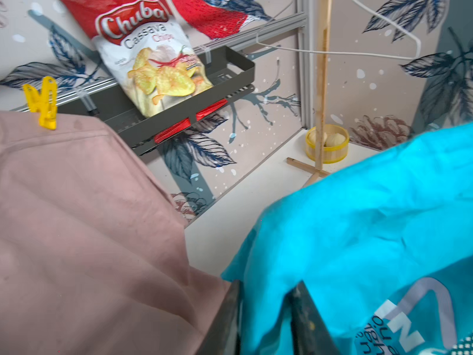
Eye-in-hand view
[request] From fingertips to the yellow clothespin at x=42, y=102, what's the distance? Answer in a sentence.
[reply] Measured at the fingertips, my distance to the yellow clothespin at x=42, y=102 is 28.6 cm.
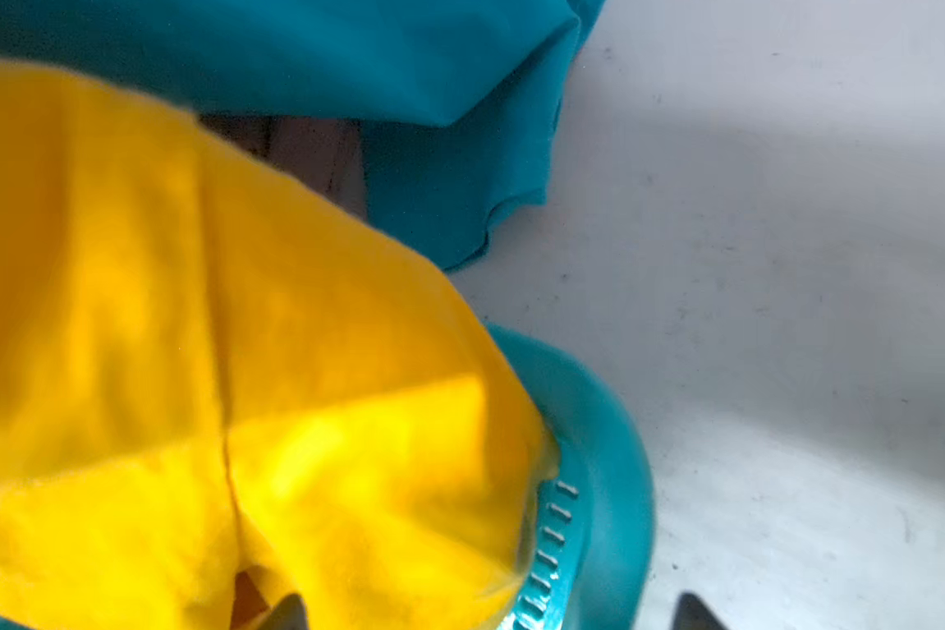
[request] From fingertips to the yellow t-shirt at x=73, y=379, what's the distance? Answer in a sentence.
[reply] Measured at the fingertips, my distance to the yellow t-shirt at x=73, y=379 is 7.5 cm.
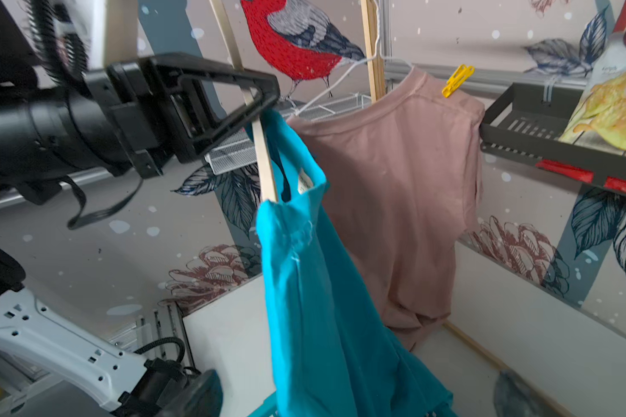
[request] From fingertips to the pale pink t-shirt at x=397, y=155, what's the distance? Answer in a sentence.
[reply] Measured at the fingertips, my distance to the pale pink t-shirt at x=397, y=155 is 42.0 cm.
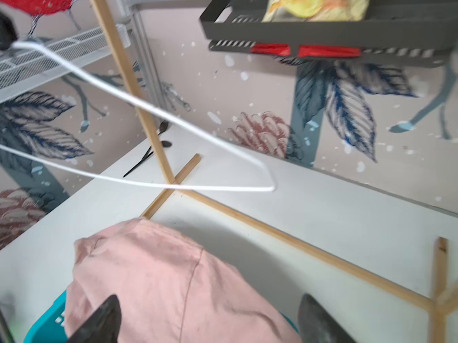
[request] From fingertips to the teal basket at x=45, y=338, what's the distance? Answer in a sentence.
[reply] Measured at the fingertips, my distance to the teal basket at x=45, y=338 is 42.8 cm.
